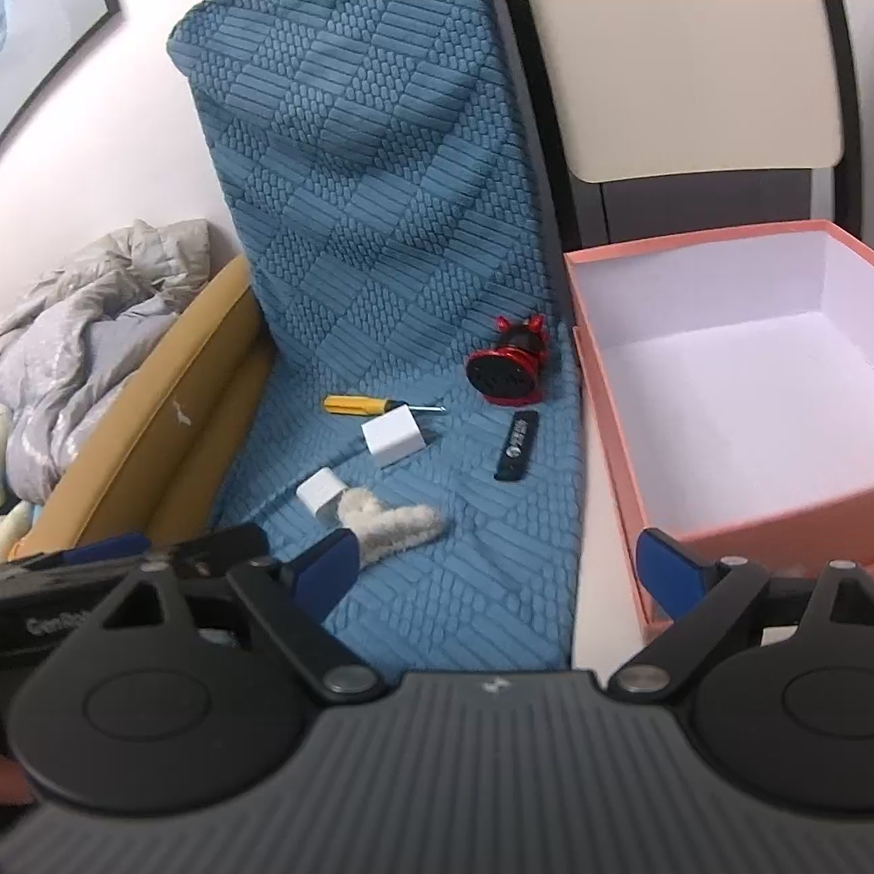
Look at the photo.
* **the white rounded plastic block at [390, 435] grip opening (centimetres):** 5.2
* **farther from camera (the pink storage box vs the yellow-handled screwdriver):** yellow-handled screwdriver
